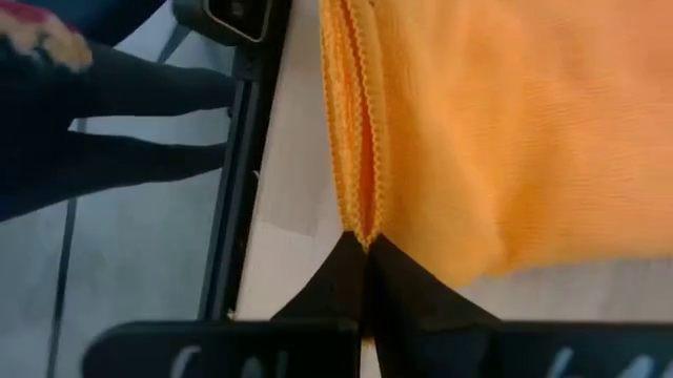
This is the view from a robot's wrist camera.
Q1. Find the depth of pixel x=608, y=191.
A1. About 13.4 cm.

Q2. Does pixel x=607, y=38 sit beyond the 7 cm mark from the camera?
A2. Yes.

Q3. Quick one: depth of pixel x=269, y=237?
A3. About 21.7 cm.

Q4. Need depth of pixel x=262, y=139 from the camera.
A4. About 22.2 cm.

Q5. I'd like to know how much farther pixel x=285, y=159 is than pixel x=414, y=83 from where the camera is.
A5. About 6.8 cm.

